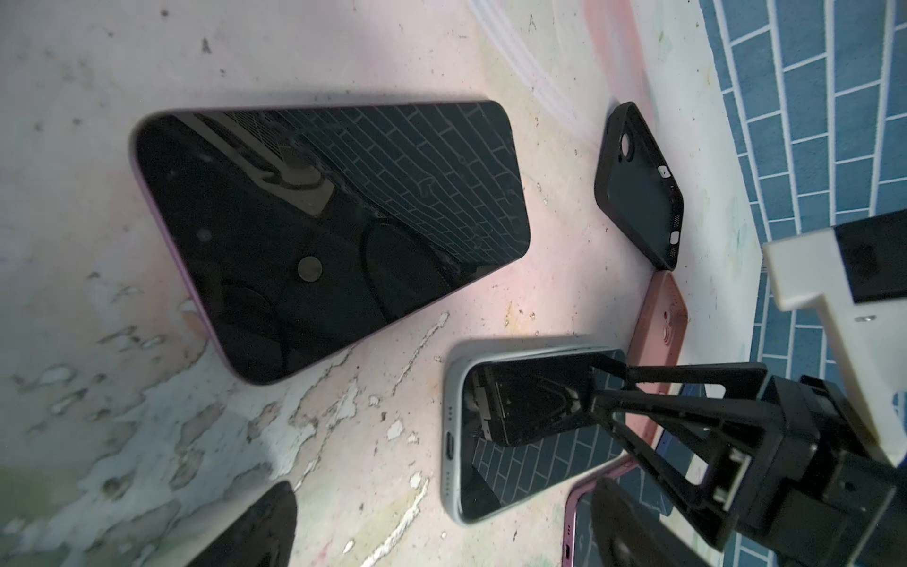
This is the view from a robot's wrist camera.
Query: With the black case near [637, 195] as the goal, is the required motion of the phone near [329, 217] to the left or to the right in the image?
Result: right
Query: To reach the phone, which is stationary, would the black case near [637, 195] move closer to the camera or farther from the camera?
Result: closer
Query: Considering only vertical motion in the image, which direction moves the gripper toward the black case near [637, 195]?
Result: up
